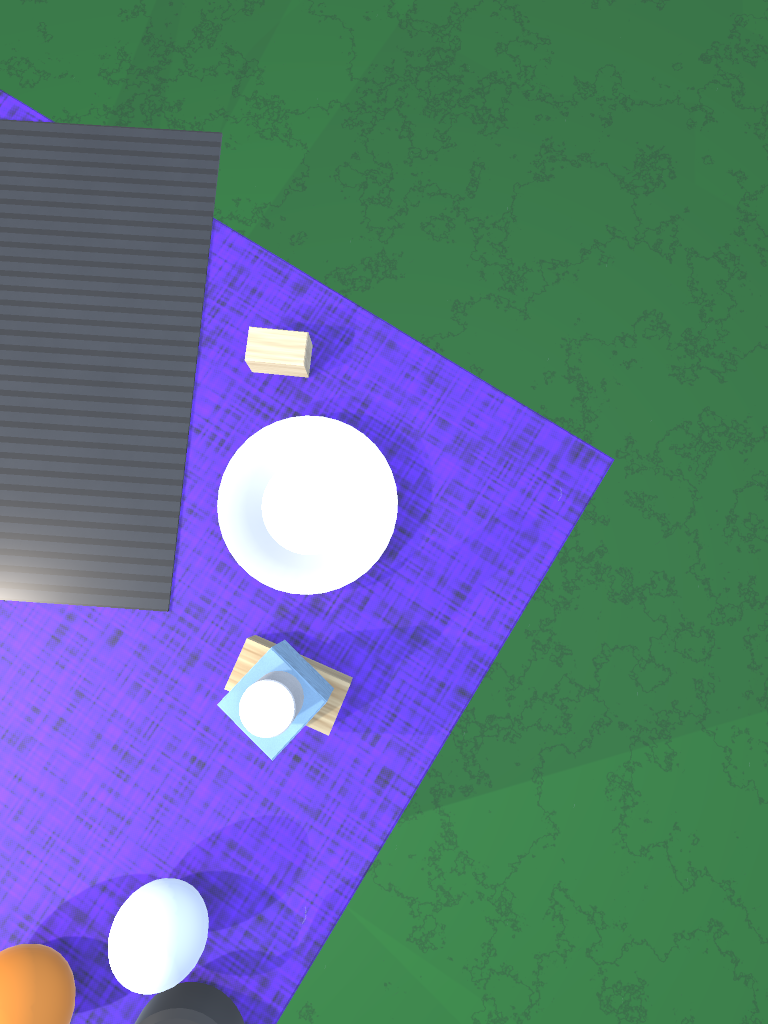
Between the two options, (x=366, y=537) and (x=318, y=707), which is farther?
(x=366, y=537)

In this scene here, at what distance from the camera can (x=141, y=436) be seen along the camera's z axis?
0.488 metres

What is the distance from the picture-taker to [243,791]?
1.494 ft

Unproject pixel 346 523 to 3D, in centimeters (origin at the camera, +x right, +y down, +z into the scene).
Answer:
(-3.1, 0.9, 47.7)

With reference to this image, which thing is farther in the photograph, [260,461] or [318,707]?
[260,461]

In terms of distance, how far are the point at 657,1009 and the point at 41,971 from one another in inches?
53.04

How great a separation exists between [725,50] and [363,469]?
1754 millimetres

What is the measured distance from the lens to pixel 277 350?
0.469 metres

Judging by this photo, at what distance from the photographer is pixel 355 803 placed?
45.4cm

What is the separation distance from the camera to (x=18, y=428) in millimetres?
490

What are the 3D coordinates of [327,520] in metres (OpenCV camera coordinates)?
(-0.047, 0.007, 0.477)

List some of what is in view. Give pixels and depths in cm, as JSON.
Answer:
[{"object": "ball", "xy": [158, 936], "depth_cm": 38.5}, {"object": "plate", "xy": [307, 505], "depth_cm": 47.9}]

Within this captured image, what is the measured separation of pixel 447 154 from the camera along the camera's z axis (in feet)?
4.733

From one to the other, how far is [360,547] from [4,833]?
35.6cm

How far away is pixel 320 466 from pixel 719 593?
3.867 ft

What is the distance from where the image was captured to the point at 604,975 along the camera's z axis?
1214mm

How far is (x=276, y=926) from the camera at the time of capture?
0.444 metres

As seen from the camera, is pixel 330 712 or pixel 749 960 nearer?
pixel 330 712
